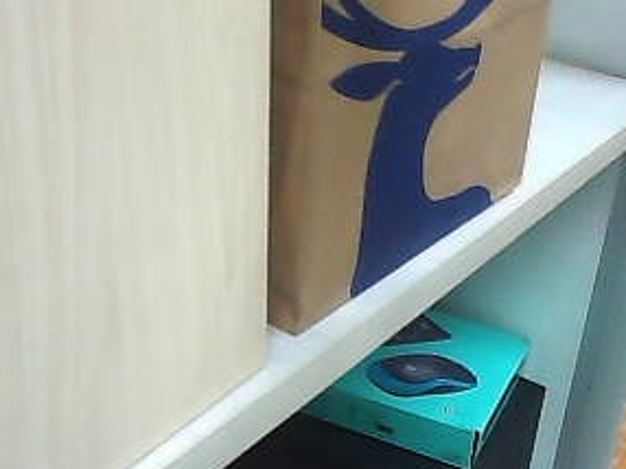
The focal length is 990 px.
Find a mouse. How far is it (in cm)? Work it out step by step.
Position in the image: (403, 373)
Edge pixels: (368, 374), (471, 374)
Size in pixels = 471 - 368 = 103 px
Actual size ≈ 9.0 cm
Distance from the camera = focal length * actual size / size in pixels = 990 * 9.0 / 103 = 86.5 cm
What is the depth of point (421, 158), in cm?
47.4
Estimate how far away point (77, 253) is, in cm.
29.7
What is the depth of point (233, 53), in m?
0.328
